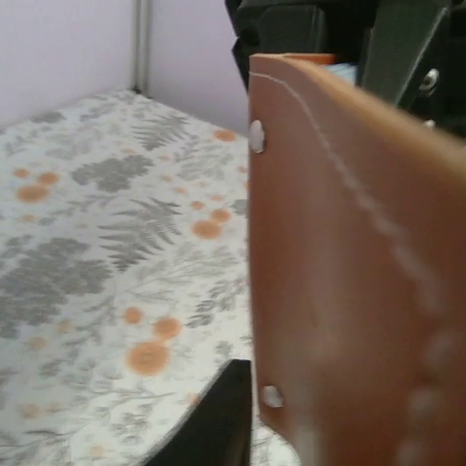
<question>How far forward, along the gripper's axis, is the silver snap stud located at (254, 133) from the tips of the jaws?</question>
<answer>Approximately 2.0 centimetres.</answer>
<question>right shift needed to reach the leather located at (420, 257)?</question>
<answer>Yes.</answer>
